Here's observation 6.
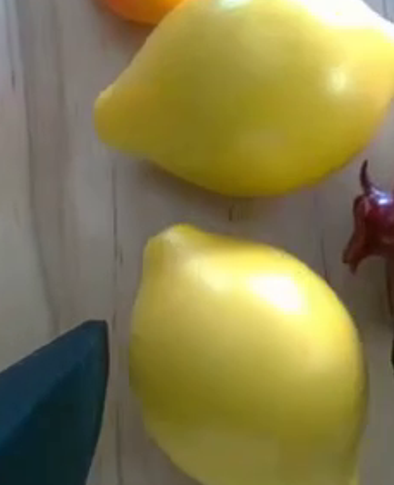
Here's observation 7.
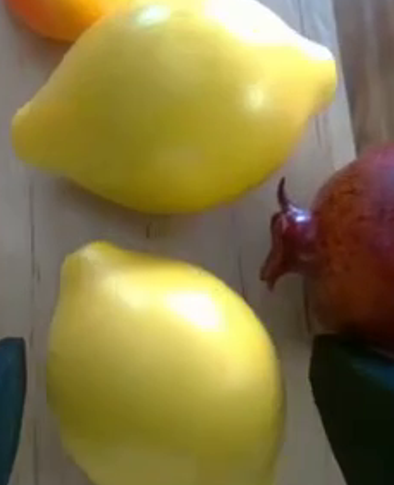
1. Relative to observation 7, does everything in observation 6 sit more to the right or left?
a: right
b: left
a
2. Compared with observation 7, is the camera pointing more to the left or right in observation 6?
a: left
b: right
a
